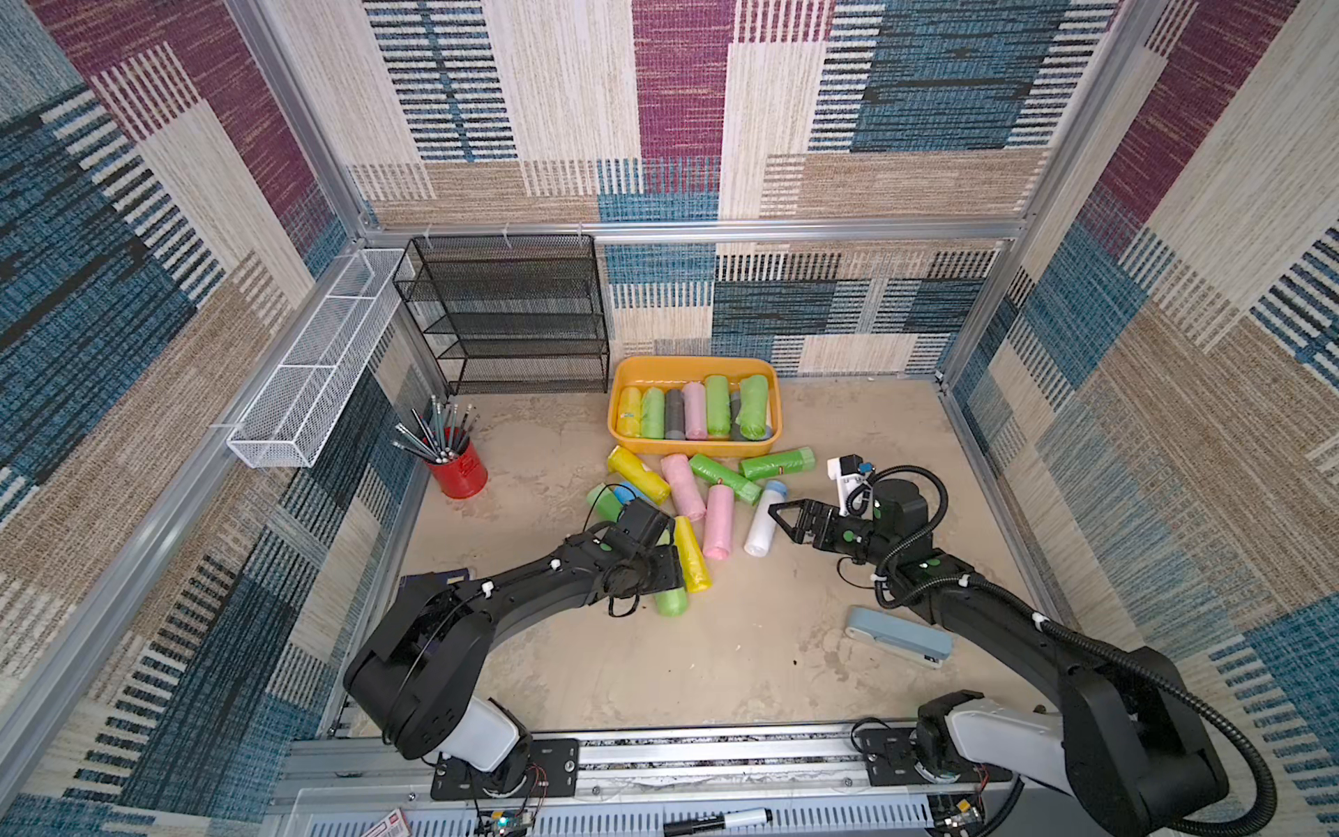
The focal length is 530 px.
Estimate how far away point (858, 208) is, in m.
0.954
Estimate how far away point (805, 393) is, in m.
1.211
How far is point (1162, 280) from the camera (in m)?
0.709
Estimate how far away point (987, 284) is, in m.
1.056
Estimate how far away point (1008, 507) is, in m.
1.069
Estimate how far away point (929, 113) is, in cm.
82.4
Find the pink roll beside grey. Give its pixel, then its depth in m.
(694, 391), 1.144 m
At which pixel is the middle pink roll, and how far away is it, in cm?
(720, 499), 99.4 cm
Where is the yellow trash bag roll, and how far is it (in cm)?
(630, 406), 113.0 cm
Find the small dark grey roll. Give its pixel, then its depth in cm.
(674, 400), 114.4 cm
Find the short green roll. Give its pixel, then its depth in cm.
(746, 489), 100.5 cm
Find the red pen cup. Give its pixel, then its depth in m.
(464, 477), 1.081 m
